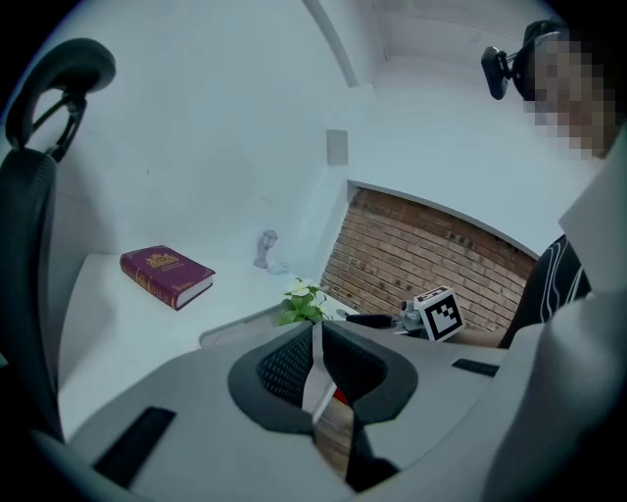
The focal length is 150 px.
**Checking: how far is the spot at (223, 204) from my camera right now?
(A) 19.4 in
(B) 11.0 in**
A

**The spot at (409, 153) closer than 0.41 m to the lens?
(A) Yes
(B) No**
B

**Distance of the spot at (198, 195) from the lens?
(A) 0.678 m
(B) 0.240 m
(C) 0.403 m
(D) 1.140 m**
C

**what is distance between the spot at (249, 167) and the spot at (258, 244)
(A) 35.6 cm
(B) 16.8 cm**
A

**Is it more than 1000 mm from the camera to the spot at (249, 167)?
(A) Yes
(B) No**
B

